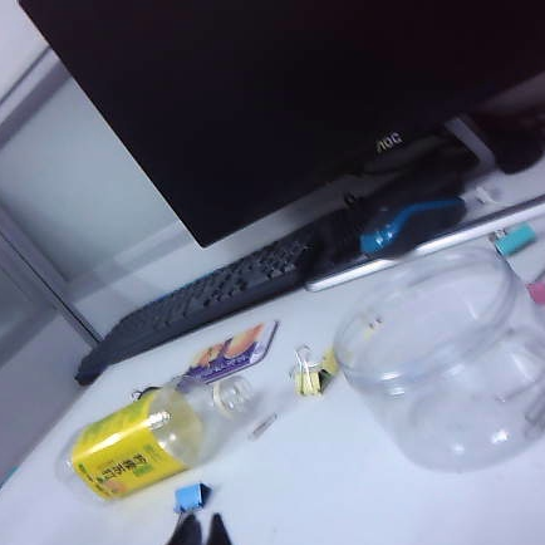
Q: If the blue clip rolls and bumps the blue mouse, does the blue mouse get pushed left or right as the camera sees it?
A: right
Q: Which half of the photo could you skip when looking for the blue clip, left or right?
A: right
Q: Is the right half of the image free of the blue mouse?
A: no
